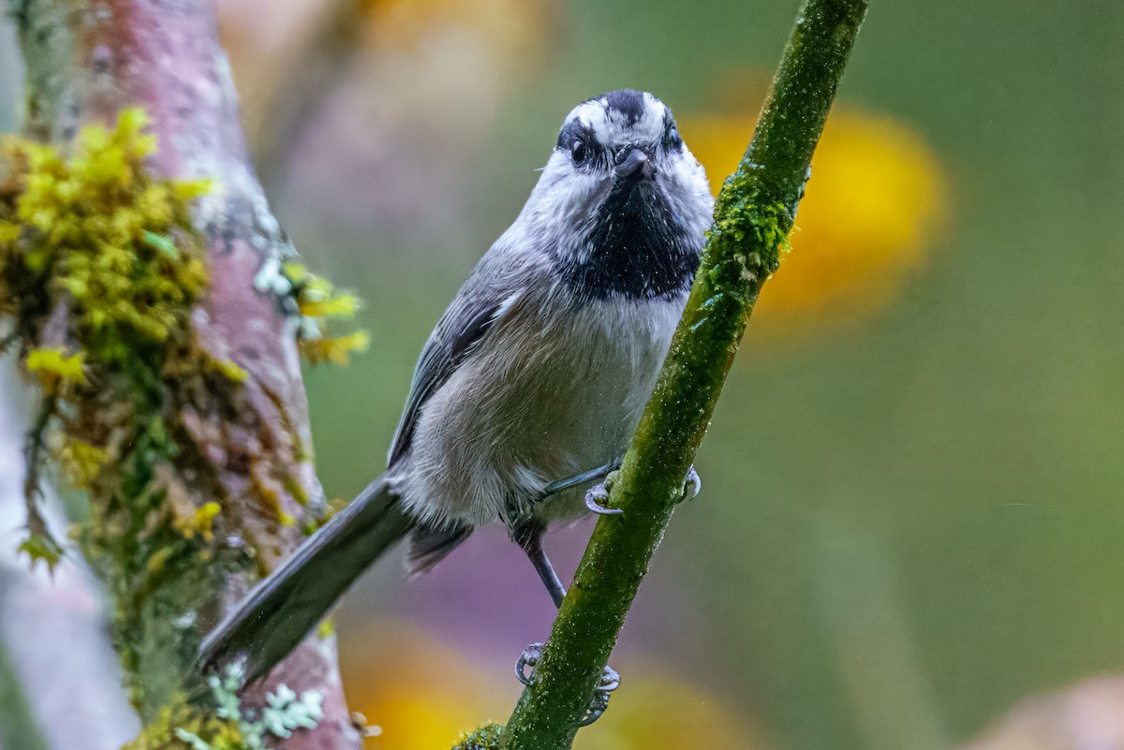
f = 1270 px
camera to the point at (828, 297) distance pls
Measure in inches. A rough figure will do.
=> Approx. 9 in.
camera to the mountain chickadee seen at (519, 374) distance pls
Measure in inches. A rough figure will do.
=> Approx. 8 in.
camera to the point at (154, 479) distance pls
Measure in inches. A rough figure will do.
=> Approx. 8 in.
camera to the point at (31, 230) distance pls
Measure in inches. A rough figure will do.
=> Approx. 8 in.
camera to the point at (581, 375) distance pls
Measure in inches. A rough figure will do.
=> Approx. 7 in.
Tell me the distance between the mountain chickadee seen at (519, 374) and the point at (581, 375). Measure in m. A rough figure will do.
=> Approx. 0.01 m.
